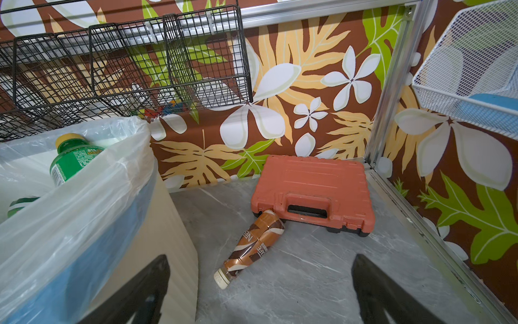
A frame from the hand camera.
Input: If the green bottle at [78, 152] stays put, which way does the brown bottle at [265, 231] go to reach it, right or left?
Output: left
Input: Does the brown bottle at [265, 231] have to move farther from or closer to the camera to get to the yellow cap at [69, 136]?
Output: closer
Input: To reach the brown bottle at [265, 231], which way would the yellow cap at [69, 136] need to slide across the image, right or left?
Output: right
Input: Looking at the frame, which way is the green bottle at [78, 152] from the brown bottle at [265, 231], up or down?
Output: up
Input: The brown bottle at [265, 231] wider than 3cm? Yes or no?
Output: yes
